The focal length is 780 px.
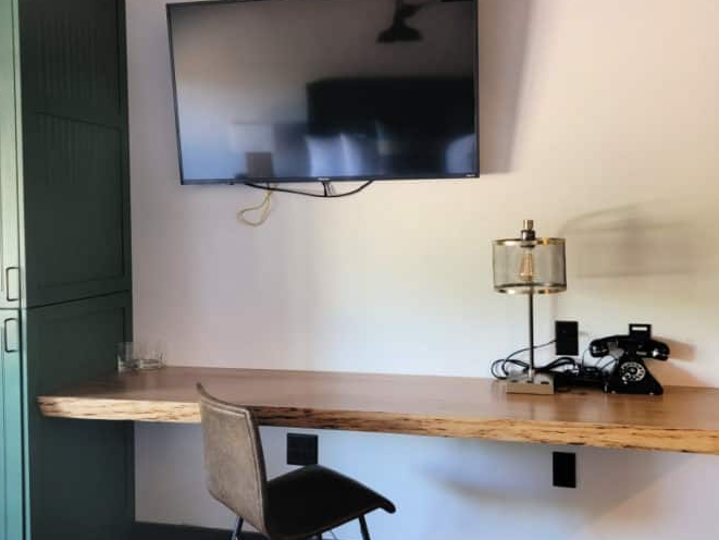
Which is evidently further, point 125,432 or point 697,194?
point 125,432

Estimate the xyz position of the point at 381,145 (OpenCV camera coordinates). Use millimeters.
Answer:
(72, -414, 2596)

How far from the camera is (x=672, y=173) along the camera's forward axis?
8.13 feet

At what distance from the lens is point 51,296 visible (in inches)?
97.6

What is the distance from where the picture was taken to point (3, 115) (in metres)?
2.35

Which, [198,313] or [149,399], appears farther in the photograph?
[198,313]

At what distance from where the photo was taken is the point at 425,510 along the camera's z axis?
274 centimetres

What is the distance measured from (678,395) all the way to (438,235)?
0.90 metres

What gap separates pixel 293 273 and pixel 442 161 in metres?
0.68

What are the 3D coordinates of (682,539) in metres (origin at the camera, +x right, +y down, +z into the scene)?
(1.04, 0.86, 2.54)

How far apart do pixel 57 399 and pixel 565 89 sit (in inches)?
73.9

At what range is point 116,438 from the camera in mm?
2888

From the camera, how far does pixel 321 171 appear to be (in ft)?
8.73

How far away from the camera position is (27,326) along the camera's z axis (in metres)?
2.38

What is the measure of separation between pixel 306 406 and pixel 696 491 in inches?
51.1

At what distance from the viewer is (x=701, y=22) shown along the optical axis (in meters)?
2.43

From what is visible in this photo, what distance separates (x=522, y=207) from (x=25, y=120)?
62.4 inches

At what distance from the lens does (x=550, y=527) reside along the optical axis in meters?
2.63

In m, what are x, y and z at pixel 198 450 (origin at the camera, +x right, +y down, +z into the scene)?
(-0.60, 0.68, 2.95)

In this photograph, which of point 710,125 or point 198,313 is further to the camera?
point 198,313

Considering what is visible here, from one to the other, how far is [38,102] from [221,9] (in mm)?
702
